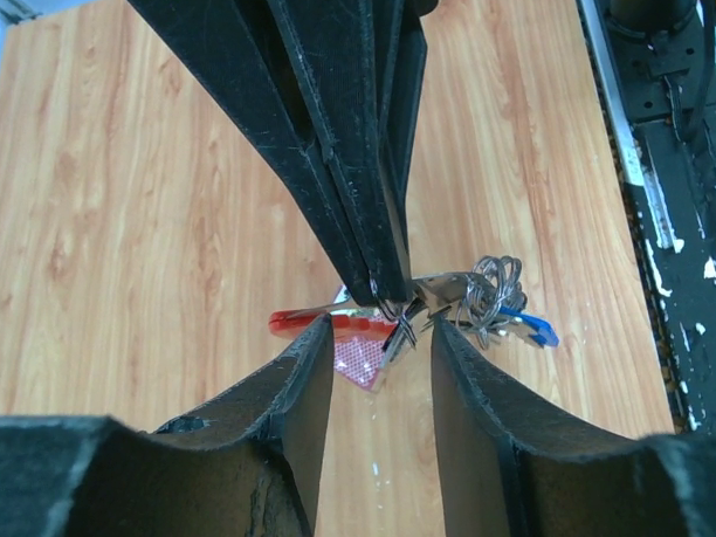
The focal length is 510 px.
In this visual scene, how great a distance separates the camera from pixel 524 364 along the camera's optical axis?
36.9 centimetres

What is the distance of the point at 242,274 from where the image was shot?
0.47 m

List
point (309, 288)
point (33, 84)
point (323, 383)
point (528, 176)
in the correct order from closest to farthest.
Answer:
point (323, 383), point (528, 176), point (309, 288), point (33, 84)

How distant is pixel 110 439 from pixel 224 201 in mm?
489

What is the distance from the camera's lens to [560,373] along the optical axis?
35.9cm

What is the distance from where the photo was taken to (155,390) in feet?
1.53

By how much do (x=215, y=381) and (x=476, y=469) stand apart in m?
0.40

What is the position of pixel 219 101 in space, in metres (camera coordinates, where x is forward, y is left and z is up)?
(0.101, 0.027, 0.033)

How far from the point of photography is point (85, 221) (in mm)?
557

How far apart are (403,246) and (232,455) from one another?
3.18 inches

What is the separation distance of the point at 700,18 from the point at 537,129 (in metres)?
0.15

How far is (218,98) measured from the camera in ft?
0.33

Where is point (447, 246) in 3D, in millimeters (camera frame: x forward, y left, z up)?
(416, -75, 18)

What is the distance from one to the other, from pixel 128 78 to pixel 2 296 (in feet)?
0.92

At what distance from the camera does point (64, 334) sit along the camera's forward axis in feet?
1.71

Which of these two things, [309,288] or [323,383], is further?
[309,288]

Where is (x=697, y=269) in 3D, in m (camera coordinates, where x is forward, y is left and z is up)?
(0.349, -0.246, -0.001)

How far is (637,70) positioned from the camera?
1.306ft

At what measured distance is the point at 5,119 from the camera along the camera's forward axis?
65.6cm

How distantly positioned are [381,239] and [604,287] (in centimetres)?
30.8

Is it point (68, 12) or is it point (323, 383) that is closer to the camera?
point (323, 383)

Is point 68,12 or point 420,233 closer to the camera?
point 420,233

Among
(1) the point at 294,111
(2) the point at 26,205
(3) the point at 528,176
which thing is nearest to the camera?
(1) the point at 294,111
